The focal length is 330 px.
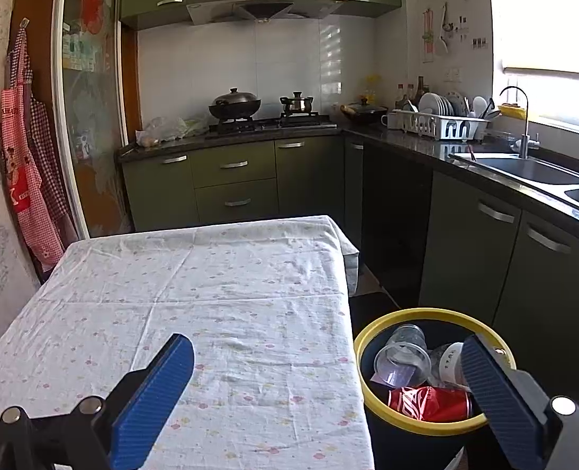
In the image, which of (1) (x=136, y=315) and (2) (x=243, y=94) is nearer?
(1) (x=136, y=315)

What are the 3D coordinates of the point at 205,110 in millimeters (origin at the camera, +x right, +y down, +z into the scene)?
(-583, -842, 2049)

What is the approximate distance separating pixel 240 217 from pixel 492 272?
4.565ft

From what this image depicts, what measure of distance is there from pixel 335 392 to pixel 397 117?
1.61 metres

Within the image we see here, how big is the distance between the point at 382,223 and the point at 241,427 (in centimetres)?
129.3

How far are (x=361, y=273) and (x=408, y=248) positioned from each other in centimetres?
57.4

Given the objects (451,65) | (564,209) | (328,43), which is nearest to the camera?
(564,209)

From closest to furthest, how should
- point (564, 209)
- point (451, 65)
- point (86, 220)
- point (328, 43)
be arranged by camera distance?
point (564, 209)
point (86, 220)
point (451, 65)
point (328, 43)

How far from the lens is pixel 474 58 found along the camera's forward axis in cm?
126.6

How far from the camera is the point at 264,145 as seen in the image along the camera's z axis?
172.5cm

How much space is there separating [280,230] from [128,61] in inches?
73.49

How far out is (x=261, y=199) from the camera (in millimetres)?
1828

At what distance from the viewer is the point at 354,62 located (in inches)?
82.19

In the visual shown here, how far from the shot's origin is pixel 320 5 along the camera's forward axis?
162.6cm

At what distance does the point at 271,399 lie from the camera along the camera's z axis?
0.991ft

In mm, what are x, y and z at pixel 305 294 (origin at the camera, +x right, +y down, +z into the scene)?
(23, 86, 469)

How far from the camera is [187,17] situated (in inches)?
66.87

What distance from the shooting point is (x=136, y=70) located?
6.083ft

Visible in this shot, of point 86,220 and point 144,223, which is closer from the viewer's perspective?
point 86,220

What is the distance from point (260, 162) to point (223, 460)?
1.63 m

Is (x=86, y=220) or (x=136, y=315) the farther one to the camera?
(x=86, y=220)

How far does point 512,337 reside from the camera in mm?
672

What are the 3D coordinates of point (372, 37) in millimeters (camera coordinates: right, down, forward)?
(567, -1469, 2032)
